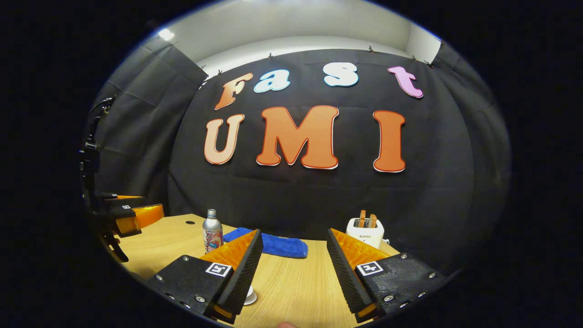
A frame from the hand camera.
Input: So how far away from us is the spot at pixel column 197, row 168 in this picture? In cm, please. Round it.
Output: The camera is 79 centimetres from the spot at pixel column 197, row 168.
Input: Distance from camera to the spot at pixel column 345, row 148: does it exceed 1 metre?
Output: no
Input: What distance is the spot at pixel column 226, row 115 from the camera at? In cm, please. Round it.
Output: 81 centimetres or so.
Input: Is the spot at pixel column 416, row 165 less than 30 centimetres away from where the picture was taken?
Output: no
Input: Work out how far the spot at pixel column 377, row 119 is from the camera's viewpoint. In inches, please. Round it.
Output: Maybe 21 inches.
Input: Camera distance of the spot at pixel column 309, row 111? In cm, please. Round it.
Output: Around 63 centimetres.
